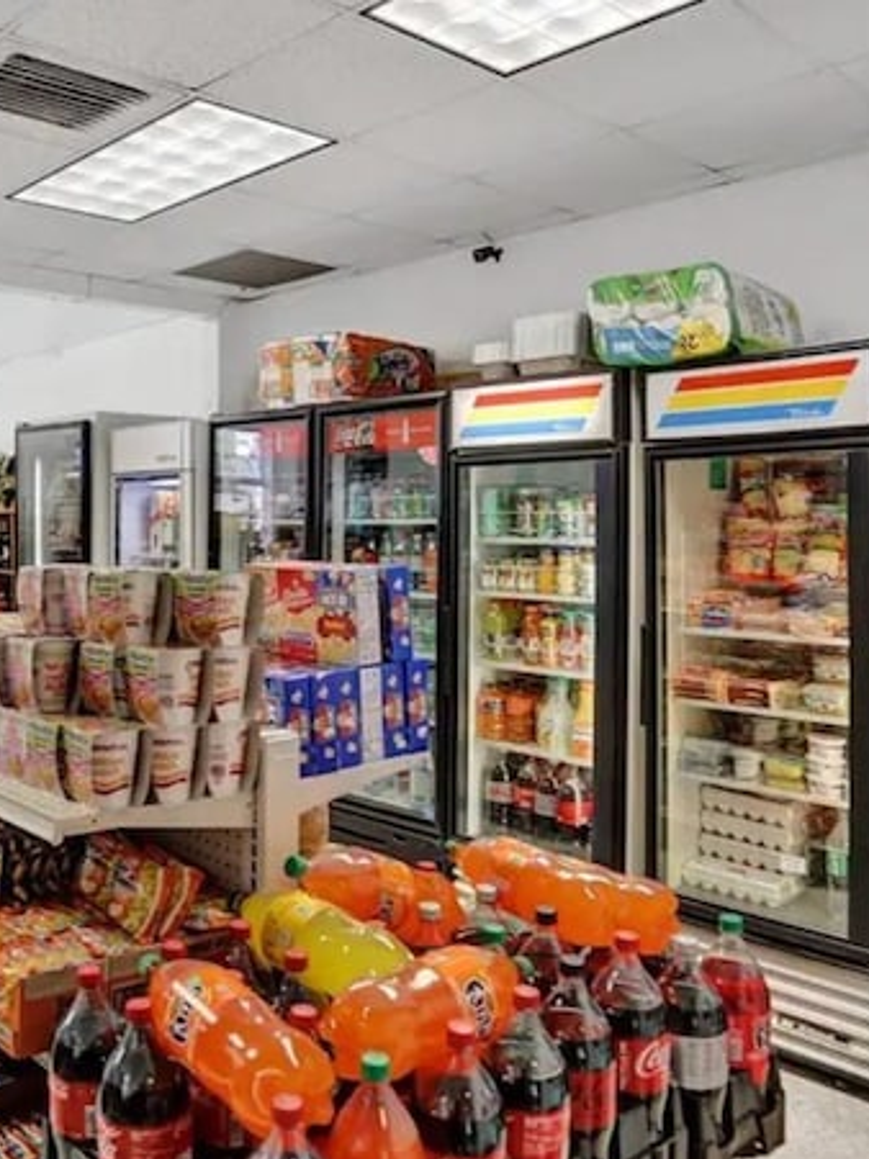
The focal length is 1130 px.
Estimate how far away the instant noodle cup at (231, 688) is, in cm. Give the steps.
Opposite edges: (229, 647), (226, 721)
Actual size ≈ 13.7 cm
Apparent size = √((229 − 226)² + (721 − 647)²) = 74 px
Depth = focal length × actual size / apparent size = 1130 × 13.7 / 74 = 209.2 cm
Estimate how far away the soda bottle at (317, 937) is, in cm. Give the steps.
Opposite edges: (244, 904), (399, 972)
Actual size ≈ 27.4 cm
Apparent size = √((399 − 244)² + (972 − 904)²) = 169 px
Depth = focal length × actual size / apparent size = 1130 × 27.4 / 169 = 183.2 cm
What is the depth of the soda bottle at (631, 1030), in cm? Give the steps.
Opposite edges: (614, 933), (659, 1130)
Actual size ≈ 31.0 cm
Apparent size = √((659 − 614)² + (1130 − 933)²) = 202 px
Depth = focal length × actual size / apparent size = 1130 × 31.0 / 202 = 173.4 cm
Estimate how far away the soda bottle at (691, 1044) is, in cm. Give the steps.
Opposite edges: (687, 945), (708, 1121)
Actual size ≈ 28.6 cm
Apparent size = √((708 − 687)² + (1121 − 945)²) = 177 px
Depth = focal length × actual size / apparent size = 1130 × 28.6 / 177 = 182.6 cm
